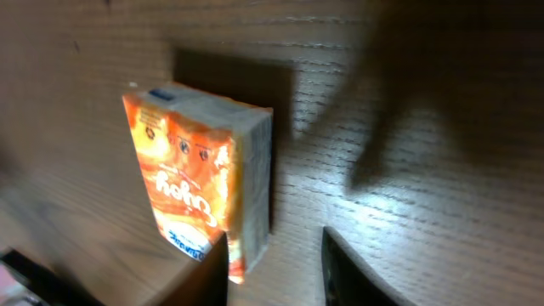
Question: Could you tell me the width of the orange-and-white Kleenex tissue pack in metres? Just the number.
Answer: 0.050

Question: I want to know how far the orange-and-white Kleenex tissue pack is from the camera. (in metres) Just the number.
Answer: 0.085

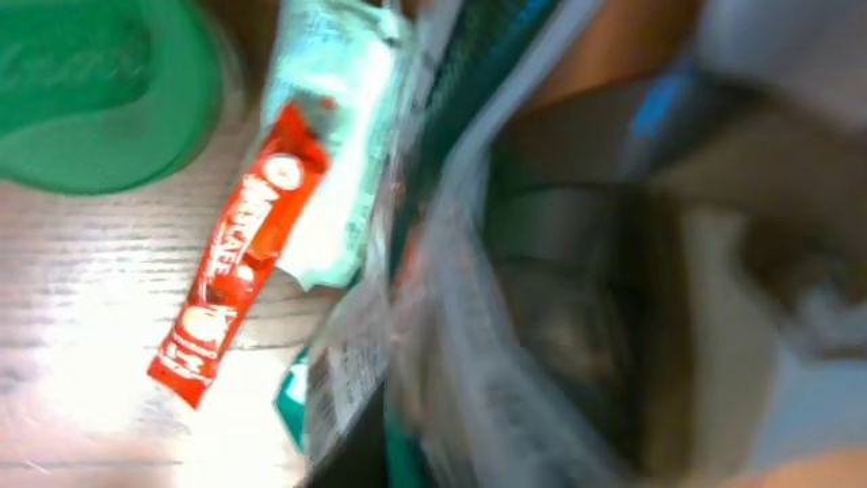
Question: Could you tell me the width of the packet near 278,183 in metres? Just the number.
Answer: 0.029

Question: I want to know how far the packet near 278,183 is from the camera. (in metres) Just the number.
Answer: 0.182

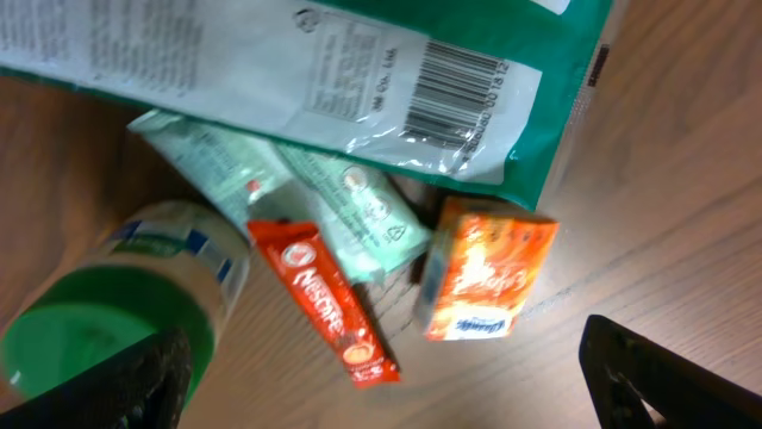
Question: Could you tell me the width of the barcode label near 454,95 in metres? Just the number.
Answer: 0.030

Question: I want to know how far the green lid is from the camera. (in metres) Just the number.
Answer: 0.131

